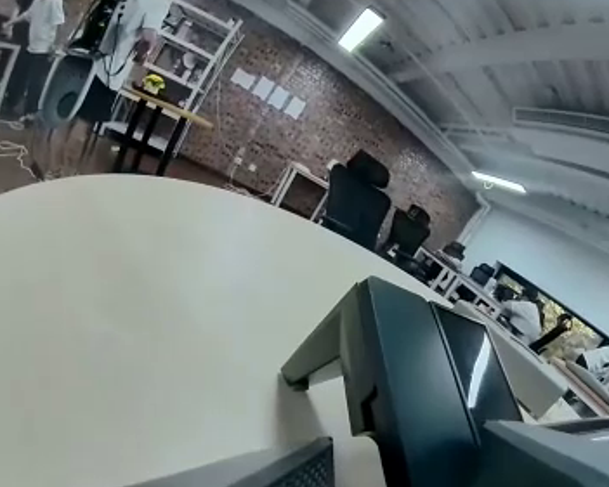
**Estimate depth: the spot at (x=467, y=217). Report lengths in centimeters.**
Around 515 cm.

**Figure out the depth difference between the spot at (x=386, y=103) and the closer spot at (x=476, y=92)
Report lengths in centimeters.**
Around 118 cm.

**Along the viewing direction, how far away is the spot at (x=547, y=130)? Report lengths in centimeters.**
Around 190 cm.

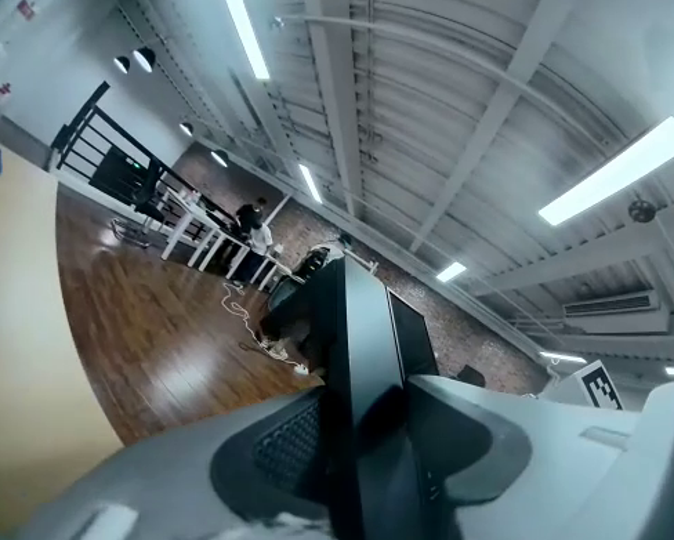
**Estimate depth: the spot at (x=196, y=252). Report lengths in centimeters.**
Around 280 cm.

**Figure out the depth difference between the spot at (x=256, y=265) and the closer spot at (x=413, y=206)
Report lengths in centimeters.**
Around 75 cm.

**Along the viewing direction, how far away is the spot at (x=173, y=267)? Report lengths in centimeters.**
Around 236 cm.

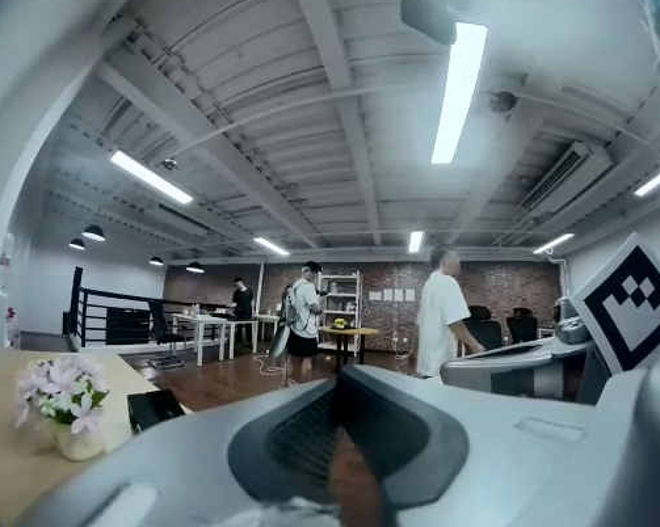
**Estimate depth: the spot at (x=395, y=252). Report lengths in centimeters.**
Around 484 cm.

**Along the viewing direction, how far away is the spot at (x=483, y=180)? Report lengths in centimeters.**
Around 216 cm.

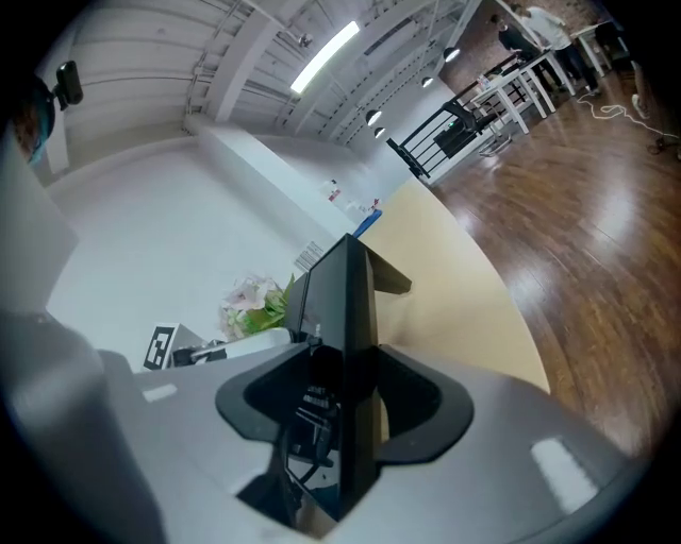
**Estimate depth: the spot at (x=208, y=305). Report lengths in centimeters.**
Around 76 cm.

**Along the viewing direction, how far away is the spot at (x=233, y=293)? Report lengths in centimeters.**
Around 22 cm.

